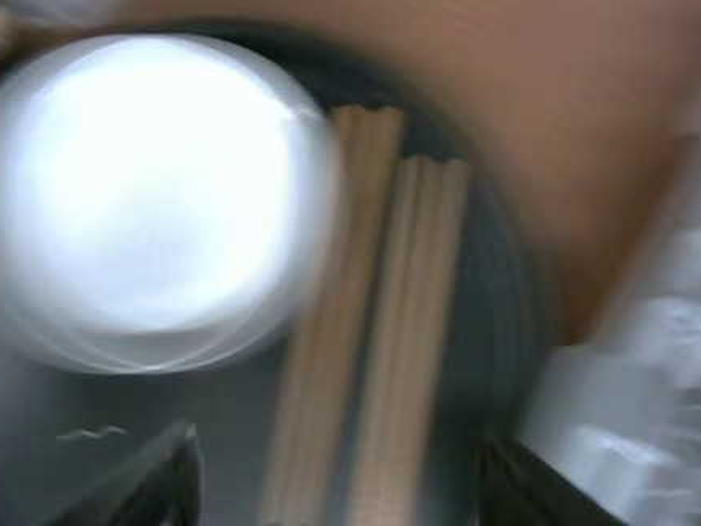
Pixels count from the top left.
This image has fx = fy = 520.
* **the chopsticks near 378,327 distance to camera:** 30.5 cm
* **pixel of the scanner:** Not in frame
